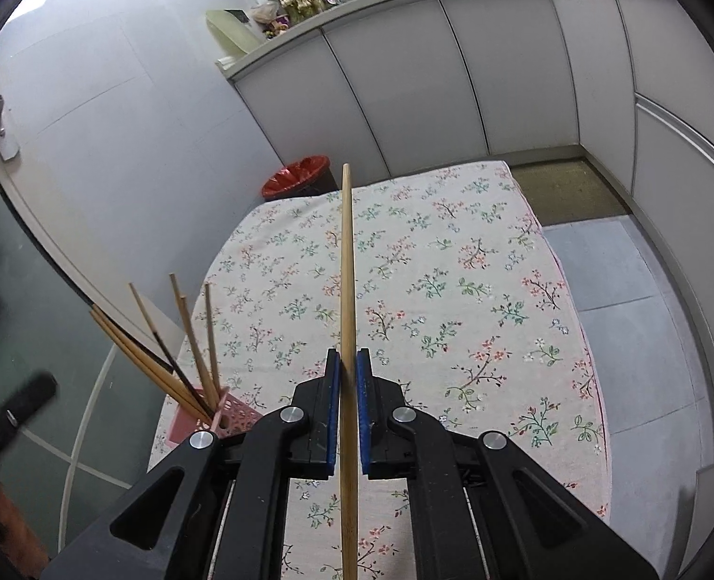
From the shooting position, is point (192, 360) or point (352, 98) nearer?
point (192, 360)

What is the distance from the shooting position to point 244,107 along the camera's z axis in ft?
2.96

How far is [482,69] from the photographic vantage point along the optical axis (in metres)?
0.68

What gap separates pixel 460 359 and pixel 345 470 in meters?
0.20

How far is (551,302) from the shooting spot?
10.62 inches

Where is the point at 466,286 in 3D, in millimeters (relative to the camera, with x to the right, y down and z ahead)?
(132, -4, 336)

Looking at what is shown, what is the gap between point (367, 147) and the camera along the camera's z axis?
1005 mm

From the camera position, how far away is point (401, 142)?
96.9 centimetres

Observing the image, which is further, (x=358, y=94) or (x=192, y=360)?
(x=358, y=94)

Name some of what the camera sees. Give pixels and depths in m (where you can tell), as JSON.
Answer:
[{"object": "floral tablecloth", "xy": [444, 285], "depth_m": 0.351}, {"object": "holder", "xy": [222, 418], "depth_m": 0.232}, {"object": "glass door", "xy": [20, 309]}, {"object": "red-lined bin", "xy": [298, 175]}, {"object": "long wooden chopstick", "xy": [348, 261], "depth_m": 0.143}]

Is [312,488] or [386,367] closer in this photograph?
[312,488]

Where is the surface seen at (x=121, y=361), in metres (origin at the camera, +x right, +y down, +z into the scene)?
(-0.409, 0.127, 0.374)

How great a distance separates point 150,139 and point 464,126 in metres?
1.00

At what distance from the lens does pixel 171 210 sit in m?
0.63

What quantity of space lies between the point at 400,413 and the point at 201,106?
3.377ft

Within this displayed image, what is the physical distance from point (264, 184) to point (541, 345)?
3.337 ft

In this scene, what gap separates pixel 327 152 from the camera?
1.04 meters

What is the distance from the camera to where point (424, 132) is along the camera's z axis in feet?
3.02
